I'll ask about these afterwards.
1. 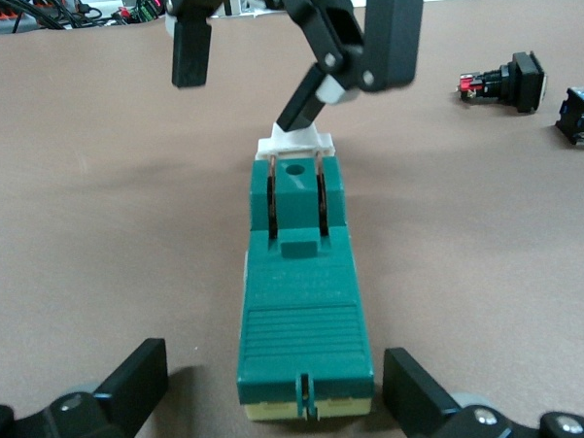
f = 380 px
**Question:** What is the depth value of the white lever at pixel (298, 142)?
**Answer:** 191 mm

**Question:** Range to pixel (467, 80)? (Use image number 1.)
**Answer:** 320 mm

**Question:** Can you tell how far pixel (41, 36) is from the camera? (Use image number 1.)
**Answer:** 592 mm

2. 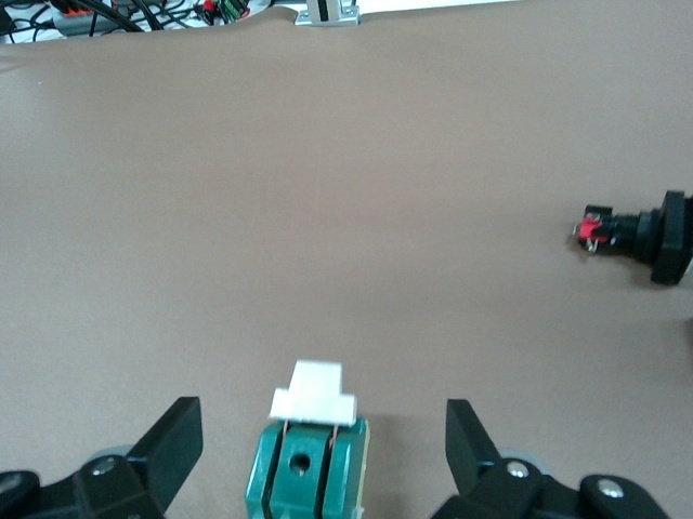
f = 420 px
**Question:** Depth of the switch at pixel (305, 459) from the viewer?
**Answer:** 178 mm

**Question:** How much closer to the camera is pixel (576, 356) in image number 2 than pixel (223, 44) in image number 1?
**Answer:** 262 mm

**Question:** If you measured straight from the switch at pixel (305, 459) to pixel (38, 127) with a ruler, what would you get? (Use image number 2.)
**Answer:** 491 mm

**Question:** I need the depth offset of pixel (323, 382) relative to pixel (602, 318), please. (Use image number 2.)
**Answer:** -55 mm

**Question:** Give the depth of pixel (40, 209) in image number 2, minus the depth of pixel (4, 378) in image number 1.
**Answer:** 217 mm

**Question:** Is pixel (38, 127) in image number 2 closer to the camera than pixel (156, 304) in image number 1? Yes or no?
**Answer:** no

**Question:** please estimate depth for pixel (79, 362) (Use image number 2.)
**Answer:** 271 mm

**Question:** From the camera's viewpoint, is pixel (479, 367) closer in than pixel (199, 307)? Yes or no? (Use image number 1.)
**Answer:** yes

